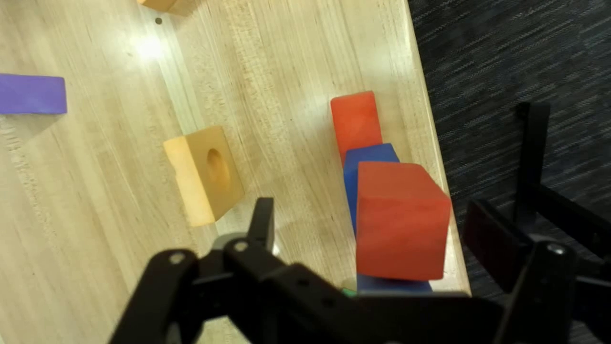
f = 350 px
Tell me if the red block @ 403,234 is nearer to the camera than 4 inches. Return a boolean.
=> False
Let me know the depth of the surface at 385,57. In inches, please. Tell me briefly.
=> Roughly 12.1 inches.
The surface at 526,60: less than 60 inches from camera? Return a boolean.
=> True
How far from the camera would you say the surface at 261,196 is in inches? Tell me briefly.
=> About 14.0 inches from the camera.
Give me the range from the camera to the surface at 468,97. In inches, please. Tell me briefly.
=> Close to 48.4 inches.
